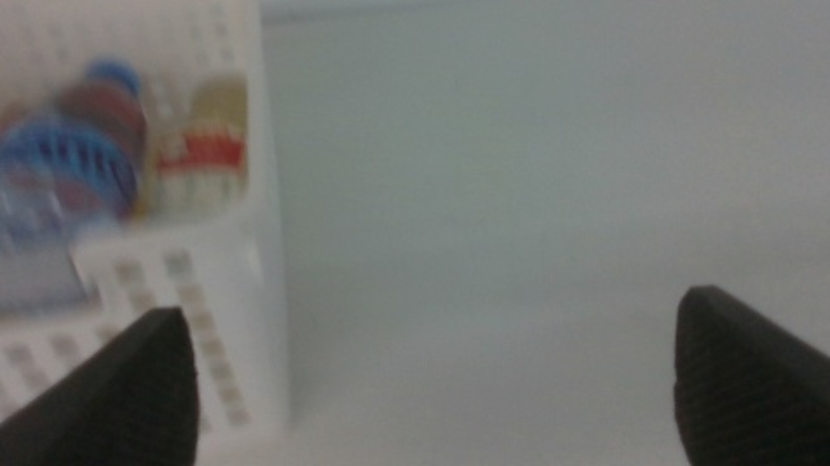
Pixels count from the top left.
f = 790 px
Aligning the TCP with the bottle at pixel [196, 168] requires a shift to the left.
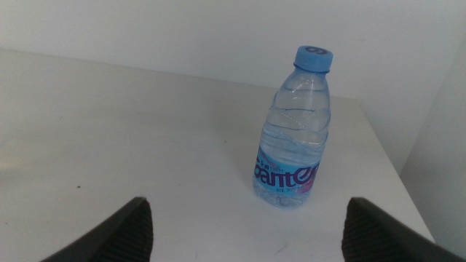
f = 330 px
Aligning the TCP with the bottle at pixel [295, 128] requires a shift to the right.
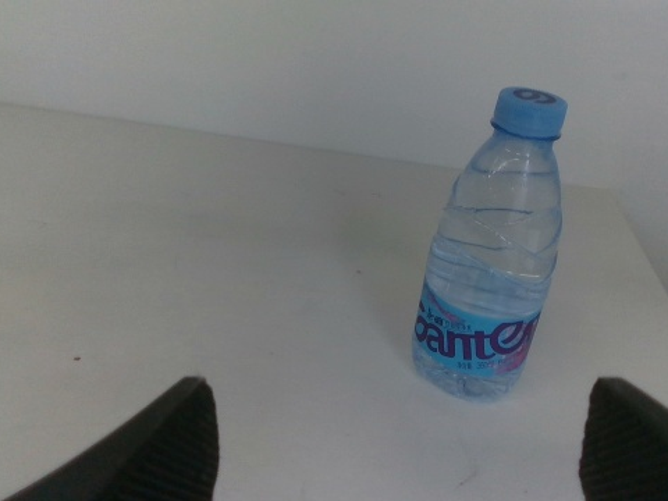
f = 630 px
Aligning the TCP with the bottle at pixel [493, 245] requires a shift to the right.
